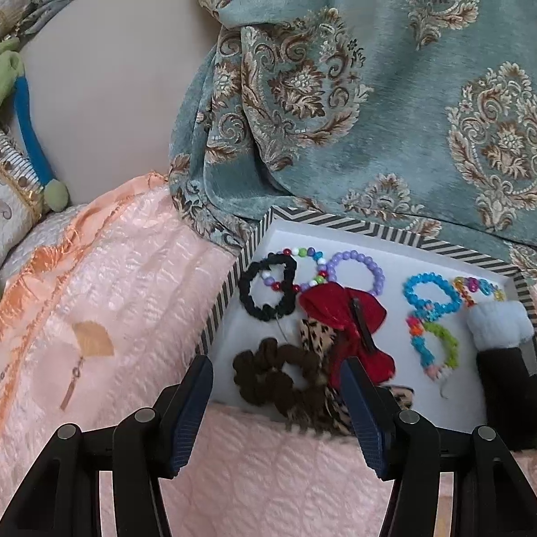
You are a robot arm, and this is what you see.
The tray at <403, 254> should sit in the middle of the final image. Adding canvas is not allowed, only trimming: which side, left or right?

left

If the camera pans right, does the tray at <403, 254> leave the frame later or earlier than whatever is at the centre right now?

later

